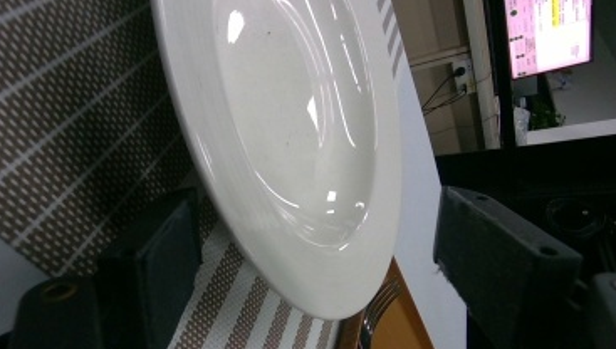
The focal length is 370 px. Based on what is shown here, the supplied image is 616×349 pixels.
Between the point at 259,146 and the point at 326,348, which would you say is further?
the point at 326,348

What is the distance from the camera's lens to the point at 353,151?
0.23 meters

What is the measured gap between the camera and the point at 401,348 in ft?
1.08

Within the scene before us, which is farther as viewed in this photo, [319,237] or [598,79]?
[598,79]

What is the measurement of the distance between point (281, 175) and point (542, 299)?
4.80 inches

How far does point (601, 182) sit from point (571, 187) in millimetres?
105

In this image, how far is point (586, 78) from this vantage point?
4.76 meters

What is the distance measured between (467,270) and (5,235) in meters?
0.11

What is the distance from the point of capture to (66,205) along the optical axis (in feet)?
0.29

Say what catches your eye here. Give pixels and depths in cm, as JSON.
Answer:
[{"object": "lit monitor", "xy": [548, 26], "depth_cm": 180.4}]

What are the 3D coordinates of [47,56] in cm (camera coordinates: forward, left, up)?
(8.9, 6.6, 3.0)

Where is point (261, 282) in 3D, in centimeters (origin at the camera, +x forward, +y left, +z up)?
(16.1, 2.1, -4.9)

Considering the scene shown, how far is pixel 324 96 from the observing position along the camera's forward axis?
0.758 ft

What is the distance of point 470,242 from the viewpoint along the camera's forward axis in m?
0.09

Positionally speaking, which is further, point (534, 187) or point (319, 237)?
point (534, 187)

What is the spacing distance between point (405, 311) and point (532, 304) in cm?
29.6

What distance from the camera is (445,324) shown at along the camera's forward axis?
1.872 ft

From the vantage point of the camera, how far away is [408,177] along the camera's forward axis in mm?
453
